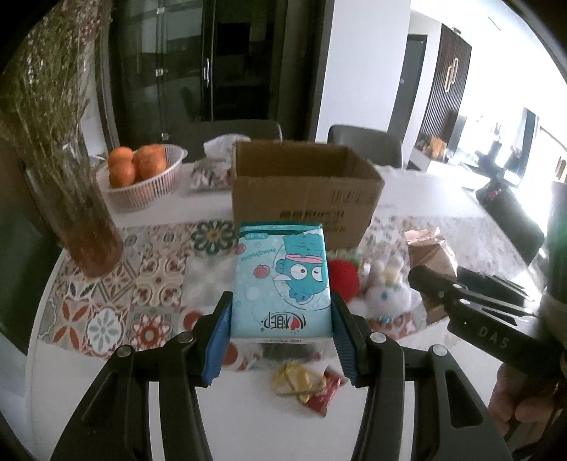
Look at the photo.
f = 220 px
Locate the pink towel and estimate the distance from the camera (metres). The camera can't see the pink towel from here.
Estimate the camera's range to the surface at 176,307. Measure in metres. A rough figure will do. Looks like 0.29 meters.
Give a pixel on the open cardboard box, and its distance along the optical axis in metres. 301,184, 0.28 meters
how much further is the surface at 235,350 than the surface at 302,292 from the cam
Measure in metres. A rough figure will do. About 0.16 meters further away.
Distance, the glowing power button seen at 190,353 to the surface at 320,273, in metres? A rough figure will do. This image doesn't seem to have a glowing power button in it.
Is there a white plush toy in view? Yes
